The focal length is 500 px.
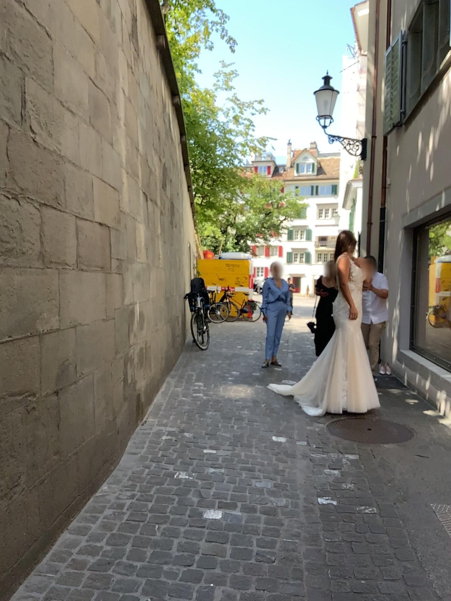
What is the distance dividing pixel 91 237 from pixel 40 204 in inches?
27.0

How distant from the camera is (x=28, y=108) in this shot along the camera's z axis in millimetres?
2244

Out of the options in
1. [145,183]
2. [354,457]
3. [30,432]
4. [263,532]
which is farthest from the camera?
[145,183]

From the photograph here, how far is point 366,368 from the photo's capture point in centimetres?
492

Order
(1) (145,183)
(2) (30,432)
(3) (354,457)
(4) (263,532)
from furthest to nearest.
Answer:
1. (1) (145,183)
2. (3) (354,457)
3. (4) (263,532)
4. (2) (30,432)

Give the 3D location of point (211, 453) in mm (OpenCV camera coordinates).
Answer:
(-108, 1112, 3633)

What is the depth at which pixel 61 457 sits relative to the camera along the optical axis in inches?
98.7

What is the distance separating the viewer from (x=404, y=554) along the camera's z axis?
2.39m

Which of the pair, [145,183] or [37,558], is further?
[145,183]

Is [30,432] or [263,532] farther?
[263,532]

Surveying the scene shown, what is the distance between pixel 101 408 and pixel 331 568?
5.25ft

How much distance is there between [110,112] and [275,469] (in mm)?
2681

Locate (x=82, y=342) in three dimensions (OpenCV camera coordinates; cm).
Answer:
(-81, 25, 282)

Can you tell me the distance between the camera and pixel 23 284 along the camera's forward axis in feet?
7.09

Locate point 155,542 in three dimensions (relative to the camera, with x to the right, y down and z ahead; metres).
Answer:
(-0.35, 1.18, 2.44)

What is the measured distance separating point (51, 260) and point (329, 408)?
10.8ft

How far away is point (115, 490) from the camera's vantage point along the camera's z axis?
296 centimetres

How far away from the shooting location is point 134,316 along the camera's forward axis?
4062mm

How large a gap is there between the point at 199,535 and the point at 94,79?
2.71 metres

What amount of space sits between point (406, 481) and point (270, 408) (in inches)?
73.6

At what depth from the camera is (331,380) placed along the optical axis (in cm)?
489

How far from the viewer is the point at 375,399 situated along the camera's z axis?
4879 millimetres

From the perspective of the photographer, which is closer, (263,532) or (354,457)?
(263,532)
